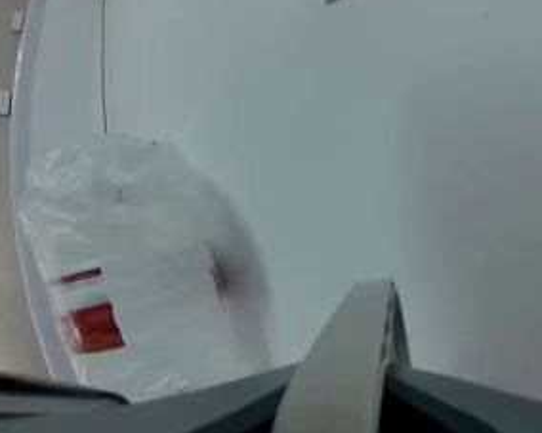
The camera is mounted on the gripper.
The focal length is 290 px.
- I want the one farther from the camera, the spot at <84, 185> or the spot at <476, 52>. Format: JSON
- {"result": "spot at <84, 185>"}
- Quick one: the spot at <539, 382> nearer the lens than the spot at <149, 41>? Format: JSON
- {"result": true}
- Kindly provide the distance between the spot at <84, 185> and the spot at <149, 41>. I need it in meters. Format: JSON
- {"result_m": 0.518}
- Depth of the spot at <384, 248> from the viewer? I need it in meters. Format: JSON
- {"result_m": 0.296}
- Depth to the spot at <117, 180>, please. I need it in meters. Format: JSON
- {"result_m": 0.314}
